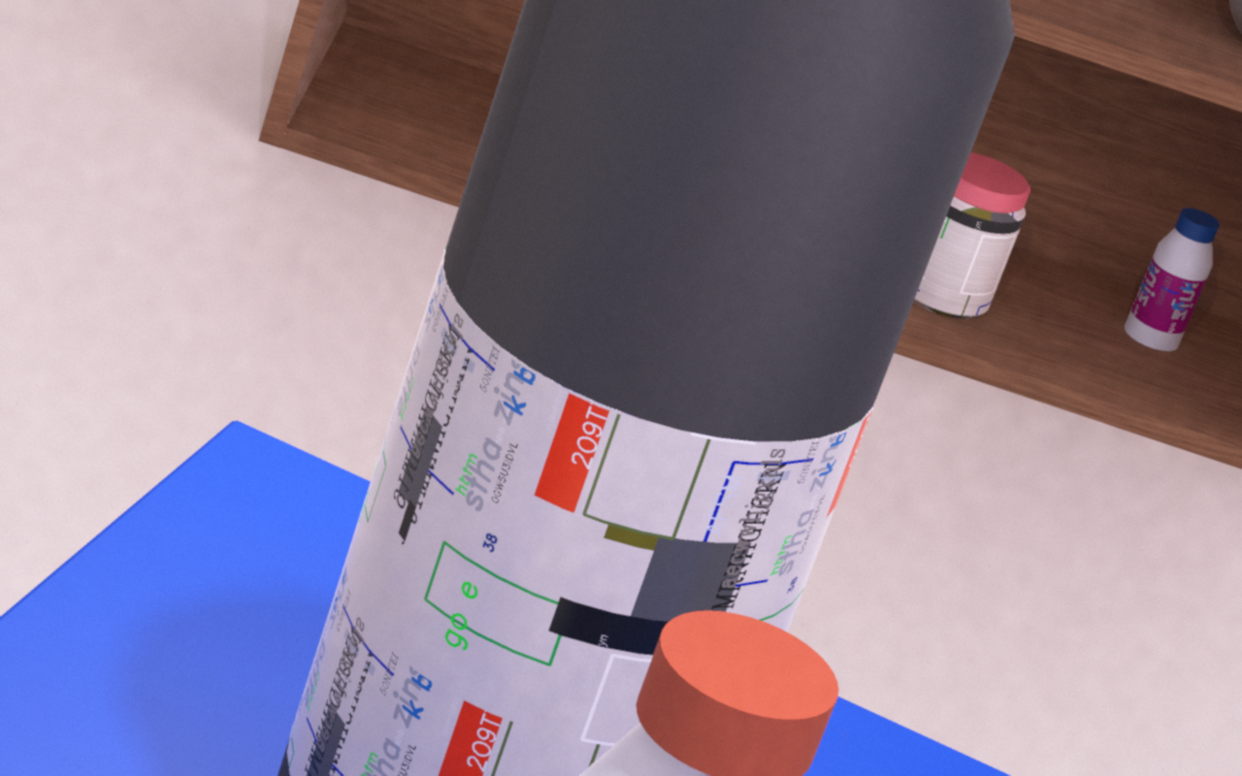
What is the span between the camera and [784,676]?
2.023 feet

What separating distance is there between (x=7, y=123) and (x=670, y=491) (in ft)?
6.523

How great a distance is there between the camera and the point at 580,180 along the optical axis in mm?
694

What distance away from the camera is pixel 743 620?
628mm

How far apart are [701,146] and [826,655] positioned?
1.680m

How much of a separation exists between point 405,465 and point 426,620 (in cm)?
3.0

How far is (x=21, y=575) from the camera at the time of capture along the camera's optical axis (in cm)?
214.8

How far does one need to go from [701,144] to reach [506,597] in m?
0.100

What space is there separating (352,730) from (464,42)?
220.1cm

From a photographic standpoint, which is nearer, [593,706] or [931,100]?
[931,100]

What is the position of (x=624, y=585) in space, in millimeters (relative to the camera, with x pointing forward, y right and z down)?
(721, 1, 37)

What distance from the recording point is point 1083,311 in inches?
113.49

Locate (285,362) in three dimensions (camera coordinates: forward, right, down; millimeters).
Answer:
(2463, -214, -16)

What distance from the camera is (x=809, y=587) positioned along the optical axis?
7.920 feet

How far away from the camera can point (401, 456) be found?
29.22 inches

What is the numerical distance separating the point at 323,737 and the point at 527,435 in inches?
3.54

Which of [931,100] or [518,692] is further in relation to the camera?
[518,692]

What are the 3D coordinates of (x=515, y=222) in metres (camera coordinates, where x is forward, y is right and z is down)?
(0.707, -0.019, -0.030)

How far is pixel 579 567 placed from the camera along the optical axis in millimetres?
720

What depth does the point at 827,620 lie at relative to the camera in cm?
238.4
